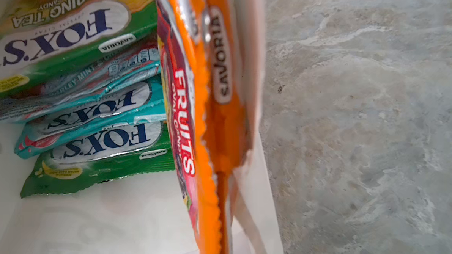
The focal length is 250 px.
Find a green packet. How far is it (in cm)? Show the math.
Location: (126, 150)
Edges: (88, 136), (99, 182)
Span in pixels = sqrt((99 - 88)^2 + (182 - 136)^2) = 47 px
Actual span: about 3.8 cm
Depth = focal length * actual span / span in pixels = 250 * 3.8 / 47 = 20.2 cm
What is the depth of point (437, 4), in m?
0.270
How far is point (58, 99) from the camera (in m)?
0.188
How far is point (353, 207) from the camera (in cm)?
21.0
